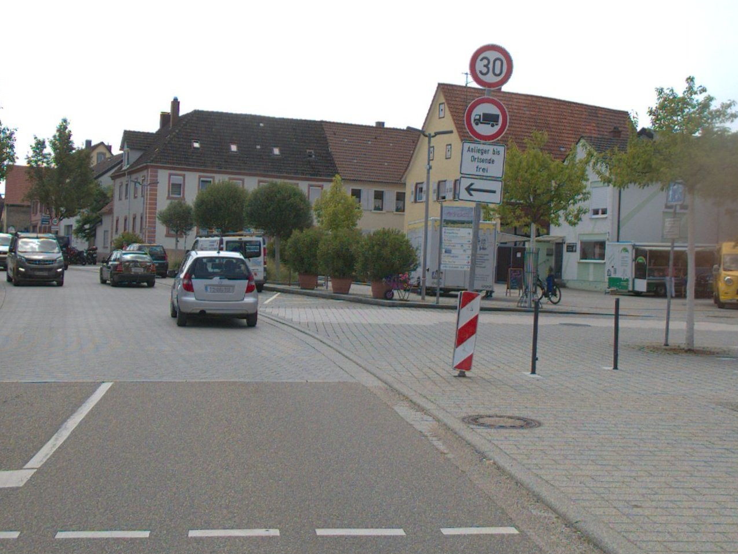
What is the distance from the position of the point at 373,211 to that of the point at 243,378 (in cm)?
6333

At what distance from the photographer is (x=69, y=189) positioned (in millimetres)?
66853

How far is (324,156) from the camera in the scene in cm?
7441

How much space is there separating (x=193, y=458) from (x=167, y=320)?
15.1 m

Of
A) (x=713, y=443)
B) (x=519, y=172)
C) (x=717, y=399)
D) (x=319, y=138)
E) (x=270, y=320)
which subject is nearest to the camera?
(x=713, y=443)

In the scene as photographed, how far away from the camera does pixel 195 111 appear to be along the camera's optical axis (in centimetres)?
7322

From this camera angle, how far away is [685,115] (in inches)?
653

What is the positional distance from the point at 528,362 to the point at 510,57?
4.53 m

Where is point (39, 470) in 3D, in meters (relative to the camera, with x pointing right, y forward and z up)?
(-2.32, 6.55, -1.29)

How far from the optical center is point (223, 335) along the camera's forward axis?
18.2m

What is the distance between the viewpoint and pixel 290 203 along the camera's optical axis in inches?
1588

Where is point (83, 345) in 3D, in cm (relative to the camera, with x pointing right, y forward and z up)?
(-491, 1593, -112)

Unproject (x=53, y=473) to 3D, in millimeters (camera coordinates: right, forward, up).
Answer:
(-2180, 6435, -1293)

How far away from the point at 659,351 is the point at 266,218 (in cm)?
2529

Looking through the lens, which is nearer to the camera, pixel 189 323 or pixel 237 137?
pixel 189 323

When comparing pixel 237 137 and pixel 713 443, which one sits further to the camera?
pixel 237 137

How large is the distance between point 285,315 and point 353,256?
27.7 feet

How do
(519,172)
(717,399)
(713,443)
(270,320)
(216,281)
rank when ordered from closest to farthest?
(713,443) < (717,399) < (216,281) < (270,320) < (519,172)

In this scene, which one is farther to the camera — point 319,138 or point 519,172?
point 319,138

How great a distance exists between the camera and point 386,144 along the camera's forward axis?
257 feet

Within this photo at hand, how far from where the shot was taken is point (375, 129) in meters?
79.2

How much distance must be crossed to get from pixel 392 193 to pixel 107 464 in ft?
227

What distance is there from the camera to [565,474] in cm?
680
